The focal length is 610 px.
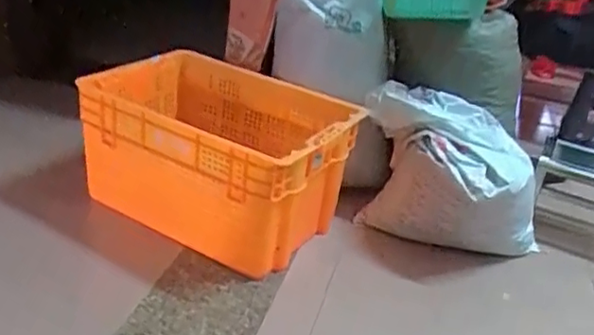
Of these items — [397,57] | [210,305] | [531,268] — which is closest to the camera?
[210,305]

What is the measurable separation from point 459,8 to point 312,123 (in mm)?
494

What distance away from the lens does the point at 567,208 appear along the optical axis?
73.91 inches

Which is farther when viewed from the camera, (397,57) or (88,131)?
(397,57)

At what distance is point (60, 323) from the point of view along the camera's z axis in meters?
1.798

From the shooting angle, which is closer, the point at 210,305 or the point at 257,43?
the point at 210,305

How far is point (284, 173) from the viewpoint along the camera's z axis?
4.013ft

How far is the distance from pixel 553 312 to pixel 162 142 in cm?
133.7

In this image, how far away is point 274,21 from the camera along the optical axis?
170.7 cm

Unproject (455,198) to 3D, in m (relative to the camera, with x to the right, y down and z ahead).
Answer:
(0.391, 0.076, 1.511)

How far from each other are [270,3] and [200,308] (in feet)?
2.732

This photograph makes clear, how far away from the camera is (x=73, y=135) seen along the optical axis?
1800mm

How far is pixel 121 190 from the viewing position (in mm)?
1476

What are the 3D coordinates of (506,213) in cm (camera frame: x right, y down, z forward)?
(50.6, 11.1, 147.8)

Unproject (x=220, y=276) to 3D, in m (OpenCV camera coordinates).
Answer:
(-0.169, 0.242, 1.357)

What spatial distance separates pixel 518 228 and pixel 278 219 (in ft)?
2.105

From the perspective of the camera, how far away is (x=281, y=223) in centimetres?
131.2

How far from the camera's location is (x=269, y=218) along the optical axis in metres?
1.292

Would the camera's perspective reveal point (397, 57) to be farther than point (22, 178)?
Yes

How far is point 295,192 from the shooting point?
4.268 feet

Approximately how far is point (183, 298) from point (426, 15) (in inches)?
37.40

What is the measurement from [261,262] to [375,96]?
20.87 inches

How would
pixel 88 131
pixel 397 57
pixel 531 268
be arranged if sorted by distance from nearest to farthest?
pixel 88 131, pixel 531 268, pixel 397 57
